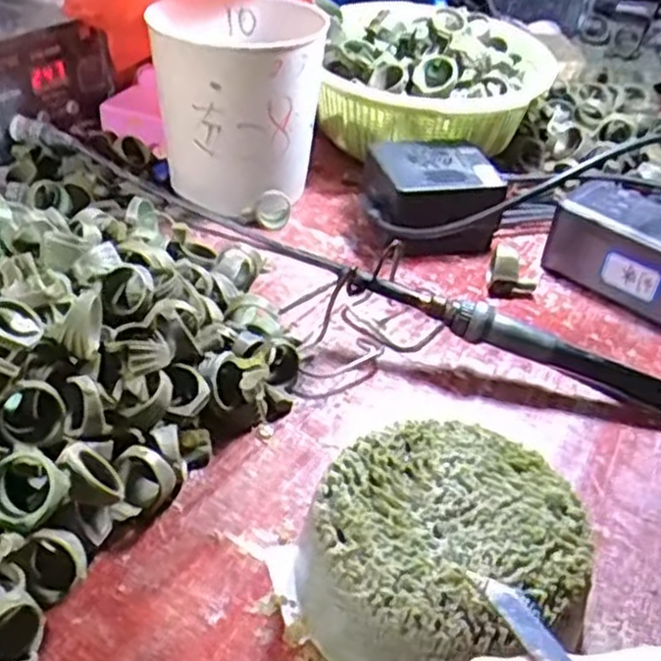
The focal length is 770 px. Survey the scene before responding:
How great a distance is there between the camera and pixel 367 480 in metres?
0.294

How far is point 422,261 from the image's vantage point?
19.83 inches

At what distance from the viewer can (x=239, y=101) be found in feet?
1.542

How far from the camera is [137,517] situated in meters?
0.318

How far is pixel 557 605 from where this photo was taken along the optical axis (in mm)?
258

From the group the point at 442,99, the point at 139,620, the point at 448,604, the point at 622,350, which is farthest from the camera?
the point at 442,99

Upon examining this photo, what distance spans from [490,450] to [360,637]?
0.091 metres

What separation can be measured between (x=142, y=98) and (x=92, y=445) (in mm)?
401

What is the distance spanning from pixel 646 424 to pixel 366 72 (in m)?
0.327

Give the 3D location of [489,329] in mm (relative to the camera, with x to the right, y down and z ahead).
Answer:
(83, -1, 399)

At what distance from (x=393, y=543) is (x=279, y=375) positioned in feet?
0.463

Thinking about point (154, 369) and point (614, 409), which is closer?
point (154, 369)

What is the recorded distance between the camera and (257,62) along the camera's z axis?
0.456 metres

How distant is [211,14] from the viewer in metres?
0.540

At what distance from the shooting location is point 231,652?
0.914 feet

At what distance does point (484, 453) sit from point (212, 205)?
296mm

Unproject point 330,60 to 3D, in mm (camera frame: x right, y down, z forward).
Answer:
(0, -206, 585)

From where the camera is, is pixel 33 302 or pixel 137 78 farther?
pixel 137 78

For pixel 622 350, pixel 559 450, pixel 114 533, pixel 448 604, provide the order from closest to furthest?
pixel 448 604 < pixel 114 533 < pixel 559 450 < pixel 622 350

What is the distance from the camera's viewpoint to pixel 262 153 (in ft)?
1.625

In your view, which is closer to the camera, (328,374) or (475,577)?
(475,577)

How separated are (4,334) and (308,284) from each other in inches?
8.07

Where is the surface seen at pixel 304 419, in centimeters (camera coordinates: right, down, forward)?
(-1.3, 4.4, 38.0)
